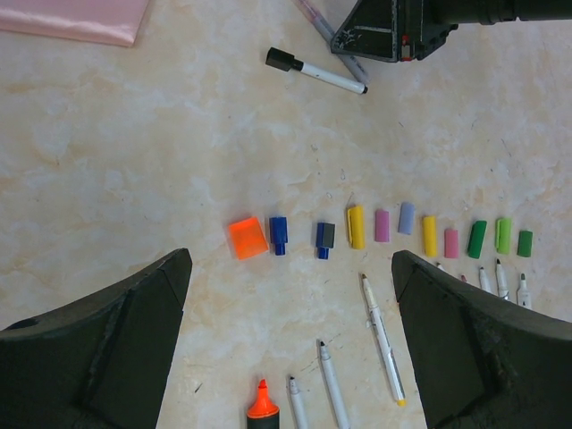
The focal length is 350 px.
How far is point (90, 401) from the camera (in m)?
0.08
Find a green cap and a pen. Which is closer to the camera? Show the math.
Green cap: pixel (525, 237), depth ≈ 40.8 cm
Pen: pixel (391, 371), depth ≈ 33.3 cm
Comparison: 33.3 < 40.8
Closer to the camera: pen
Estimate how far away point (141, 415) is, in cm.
10.2
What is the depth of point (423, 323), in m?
0.11
